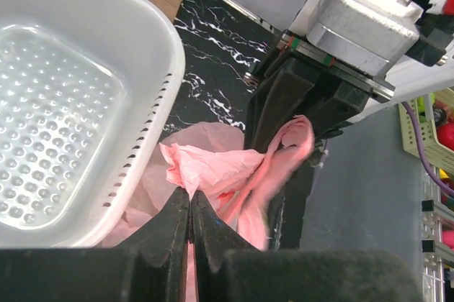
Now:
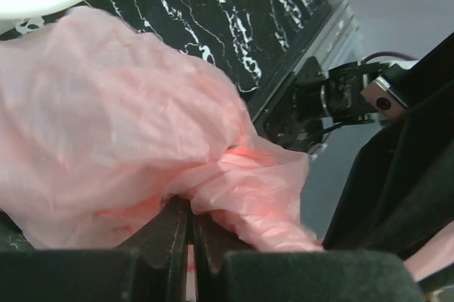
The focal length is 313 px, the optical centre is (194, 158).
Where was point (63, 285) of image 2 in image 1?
on the gripper
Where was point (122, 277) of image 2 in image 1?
on the gripper
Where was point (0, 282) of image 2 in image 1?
on the gripper
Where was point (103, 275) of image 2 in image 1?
on the gripper
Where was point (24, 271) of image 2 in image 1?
on the gripper
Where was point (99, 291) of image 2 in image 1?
on the gripper
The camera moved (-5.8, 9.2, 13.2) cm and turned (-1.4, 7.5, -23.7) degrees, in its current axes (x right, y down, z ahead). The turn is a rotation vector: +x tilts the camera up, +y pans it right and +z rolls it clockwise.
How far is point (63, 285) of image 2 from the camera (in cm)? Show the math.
Same point in image 1: it moves with the camera, so can't triangulate
Depth by eye ≈ 3.1 cm
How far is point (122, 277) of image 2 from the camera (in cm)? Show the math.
Same point in image 1: it moves with the camera, so can't triangulate
Depth by eye ≈ 3.2 cm
